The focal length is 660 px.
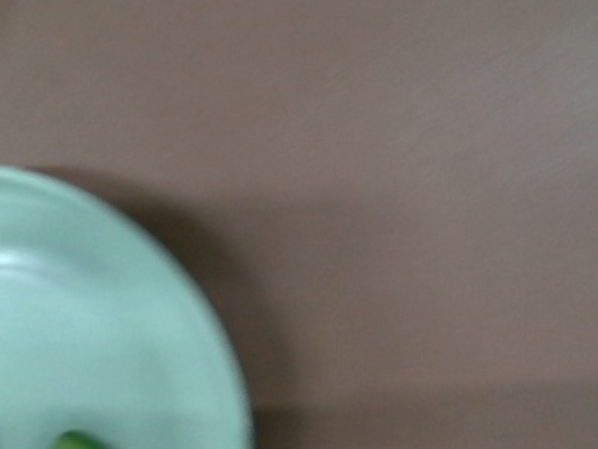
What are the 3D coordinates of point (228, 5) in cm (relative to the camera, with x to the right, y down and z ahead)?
(-2.5, -7.7, 23.7)

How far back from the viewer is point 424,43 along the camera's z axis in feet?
0.763

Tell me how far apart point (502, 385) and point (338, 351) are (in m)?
0.061

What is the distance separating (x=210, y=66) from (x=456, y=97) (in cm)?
8.8

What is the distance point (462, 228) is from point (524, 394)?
6.6 cm

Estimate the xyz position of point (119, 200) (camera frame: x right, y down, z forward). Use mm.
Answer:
(-67, -9, 244)

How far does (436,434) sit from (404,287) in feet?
0.189

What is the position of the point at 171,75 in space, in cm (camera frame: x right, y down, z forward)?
(-4.6, -5.4, 24.0)

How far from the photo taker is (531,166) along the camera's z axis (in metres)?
0.232

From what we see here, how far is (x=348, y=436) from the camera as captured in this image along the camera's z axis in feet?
0.800

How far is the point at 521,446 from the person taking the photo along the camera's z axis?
0.239 m

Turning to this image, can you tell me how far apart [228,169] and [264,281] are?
0.141ft

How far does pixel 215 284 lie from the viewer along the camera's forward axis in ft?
0.799

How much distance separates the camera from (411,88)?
234 mm

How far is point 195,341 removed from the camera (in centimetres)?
23.1

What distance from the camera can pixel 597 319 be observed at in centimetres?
23.4

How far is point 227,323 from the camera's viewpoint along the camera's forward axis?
0.801ft

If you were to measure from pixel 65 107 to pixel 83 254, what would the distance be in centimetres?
5.5
